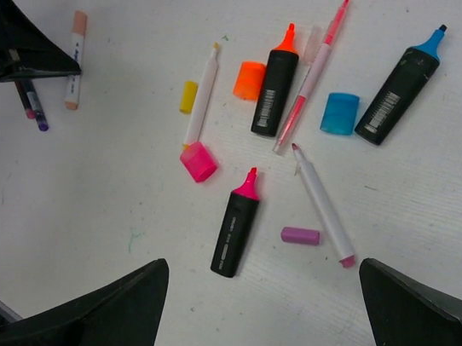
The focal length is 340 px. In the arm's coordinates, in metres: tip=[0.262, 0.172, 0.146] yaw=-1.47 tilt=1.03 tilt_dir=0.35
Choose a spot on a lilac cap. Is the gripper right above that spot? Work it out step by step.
Lilac cap: at (291, 234)
Going straight down, the gripper lands at: (328, 248)
Offset right in the image: about -0.029 m
Offset up in the image: about 0.011 m
Image right, in the arm's axes = (cos(yaw), sin(yaw)) = (cos(-1.47), sin(-1.47)) = (0.101, -0.995)
Image up, in the arm's axes = (-sin(yaw), cos(yaw)) = (0.995, 0.101)
Move = offset right * image right + offset up * image up = -0.029 * (0.101, -0.995) + 0.011 * (0.995, 0.101) = (0.008, 0.030) m
Goal = tip + move = (0.262, 0.172) + (0.008, 0.030) = (0.270, 0.202) m
Length of the move = sqrt(0.008^2 + 0.030^2) = 0.031 m
Lined up (within 0.02 m)? 0.031 >= 0.02, so no
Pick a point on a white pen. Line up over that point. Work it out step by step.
White pen: at (340, 240)
Going straight down, the gripper lands at: (328, 248)
Offset right in the image: about 0.010 m
Offset up in the image: about 0.006 m
Image right, in the arm's axes = (cos(yaw), sin(yaw)) = (cos(-1.47), sin(-1.47)) = (0.101, -0.995)
Image up, in the arm's axes = (-sin(yaw), cos(yaw)) = (0.995, 0.101)
Move = offset right * image right + offset up * image up = 0.010 * (0.101, -0.995) + 0.006 * (0.995, 0.101) = (0.007, -0.009) m
Goal = tip + move = (0.262, 0.172) + (0.007, -0.009) = (0.269, 0.163) m
Length of the move = sqrt(0.007^2 + (-0.009)^2) = 0.011 m
Lined up already (within 0.02 m)? 0.011 < 0.02, so yes
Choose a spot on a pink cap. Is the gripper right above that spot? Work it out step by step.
Pink cap: at (200, 164)
Going straight down, the gripper lands at: (328, 248)
Offset right in the image: about -0.115 m
Offset up in the image: about 0.077 m
Image right, in the arm's axes = (cos(yaw), sin(yaw)) = (cos(-1.47), sin(-1.47)) = (0.101, -0.995)
Image up, in the arm's axes = (-sin(yaw), cos(yaw)) = (0.995, 0.101)
Move = offset right * image right + offset up * image up = -0.115 * (0.101, -0.995) + 0.077 * (0.995, 0.101) = (0.065, 0.122) m
Goal = tip + move = (0.262, 0.172) + (0.065, 0.122) = (0.327, 0.294) m
Length of the move = sqrt(0.065^2 + 0.122^2) = 0.138 m
Lined up (within 0.02 m)? 0.138 >= 0.02, so no
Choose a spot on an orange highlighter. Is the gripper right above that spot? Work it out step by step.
Orange highlighter: at (283, 59)
Going straight down, the gripper lands at: (328, 248)
Offset right in the image: about -0.032 m
Offset up in the image: about 0.161 m
Image right, in the arm's axes = (cos(yaw), sin(yaw)) = (cos(-1.47), sin(-1.47)) = (0.101, -0.995)
Image up, in the arm's axes = (-sin(yaw), cos(yaw)) = (0.995, 0.101)
Move = offset right * image right + offset up * image up = -0.032 * (0.101, -0.995) + 0.161 * (0.995, 0.101) = (0.157, 0.048) m
Goal = tip + move = (0.262, 0.172) + (0.157, 0.048) = (0.419, 0.220) m
Length of the move = sqrt(0.157^2 + 0.048^2) = 0.164 m
Lined up (within 0.02 m)? 0.164 >= 0.02, so no
